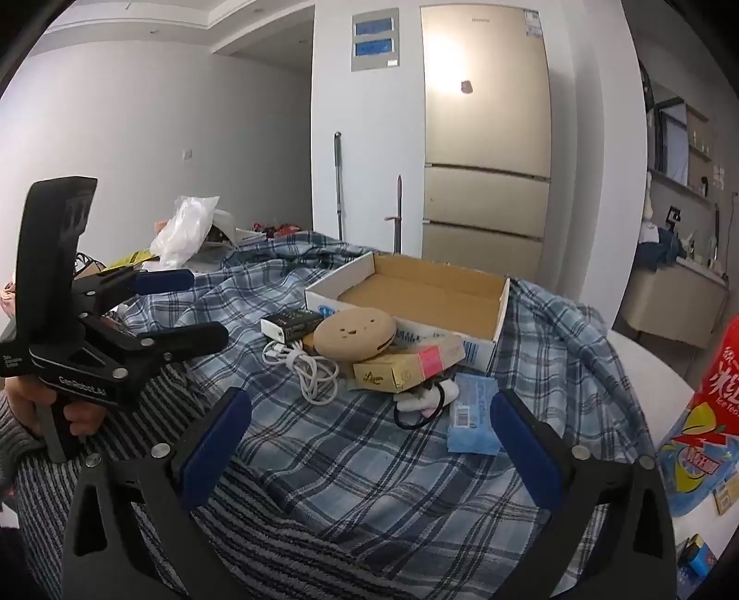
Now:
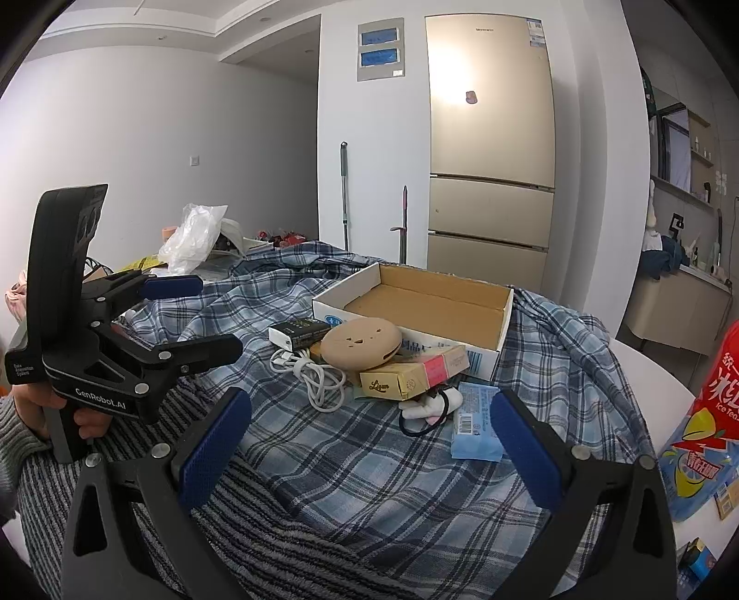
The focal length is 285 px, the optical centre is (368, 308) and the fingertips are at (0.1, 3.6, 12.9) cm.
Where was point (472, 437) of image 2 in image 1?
[469, 430]
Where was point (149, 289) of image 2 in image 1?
[140, 283]
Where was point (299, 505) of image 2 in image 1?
[293, 501]
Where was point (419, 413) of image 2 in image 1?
[414, 406]
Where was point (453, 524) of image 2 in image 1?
[451, 520]
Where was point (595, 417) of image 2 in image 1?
[593, 410]
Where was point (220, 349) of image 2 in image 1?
[206, 337]
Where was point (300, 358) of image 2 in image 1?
[293, 350]
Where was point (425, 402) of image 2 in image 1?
[420, 394]
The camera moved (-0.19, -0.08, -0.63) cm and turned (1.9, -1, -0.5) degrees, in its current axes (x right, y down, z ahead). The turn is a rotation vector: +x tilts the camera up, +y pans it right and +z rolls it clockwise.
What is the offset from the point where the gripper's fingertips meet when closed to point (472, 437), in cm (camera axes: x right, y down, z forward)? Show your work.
Same point in image 1: (469, 430)
Lens distortion: too large to triangulate
Estimated depth: about 18.8 cm
Right of the camera: about 7.8 cm
Down from the camera: about 9.7 cm
From the fingertips = (right, down, depth) - fingertips = (7.8, 9.7, 18.8) - (0.1, 3.6, 12.9) = (7.7, 6.1, 5.9) cm
Between the fingers? no
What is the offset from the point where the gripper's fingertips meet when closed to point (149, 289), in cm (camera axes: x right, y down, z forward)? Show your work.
Same point in image 1: (140, 283)
Lens distortion: too large to triangulate
Estimated depth: about 17.7 cm
Right of the camera: about -17.5 cm
Down from the camera: about -1.5 cm
From the fingertips = (right, down, depth) - fingertips = (-17.5, -1.5, 17.7) - (0.1, 3.6, 12.9) = (-17.6, -5.1, 4.8) cm
Between the fingers? no
